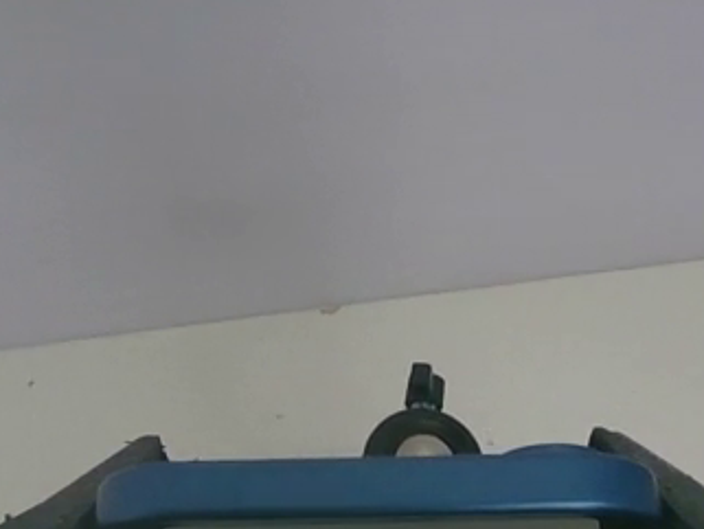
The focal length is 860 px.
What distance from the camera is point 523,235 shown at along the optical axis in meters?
0.39

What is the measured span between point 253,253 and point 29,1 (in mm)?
143

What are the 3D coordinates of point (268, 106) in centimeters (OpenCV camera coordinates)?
(-2.9, -5.4, 30.6)

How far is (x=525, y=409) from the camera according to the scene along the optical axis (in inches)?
14.95

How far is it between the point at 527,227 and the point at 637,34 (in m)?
0.11

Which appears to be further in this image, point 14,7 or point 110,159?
point 110,159

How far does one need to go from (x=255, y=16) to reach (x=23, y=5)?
67 millimetres

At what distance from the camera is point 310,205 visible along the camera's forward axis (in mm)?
352

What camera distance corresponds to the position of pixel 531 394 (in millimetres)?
384

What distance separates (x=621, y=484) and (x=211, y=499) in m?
0.05

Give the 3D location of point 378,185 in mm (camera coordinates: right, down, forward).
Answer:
(11, -31, 349)

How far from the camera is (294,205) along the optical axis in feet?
1.15

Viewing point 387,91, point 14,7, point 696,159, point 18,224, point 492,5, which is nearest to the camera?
point 14,7

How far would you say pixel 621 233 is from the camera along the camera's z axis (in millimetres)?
404

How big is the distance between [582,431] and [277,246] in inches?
6.20

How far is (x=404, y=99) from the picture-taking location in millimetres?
313

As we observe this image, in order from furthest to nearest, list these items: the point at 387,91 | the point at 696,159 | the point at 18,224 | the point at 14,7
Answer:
the point at 696,159 > the point at 18,224 > the point at 387,91 > the point at 14,7

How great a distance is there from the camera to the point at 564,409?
38.1cm

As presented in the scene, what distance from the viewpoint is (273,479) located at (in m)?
0.10

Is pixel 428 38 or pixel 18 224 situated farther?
pixel 18 224

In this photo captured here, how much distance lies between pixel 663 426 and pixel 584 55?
173 mm

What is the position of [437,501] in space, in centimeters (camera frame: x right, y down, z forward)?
(1.0, 2.7, 9.5)

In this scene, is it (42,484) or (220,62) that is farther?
(42,484)
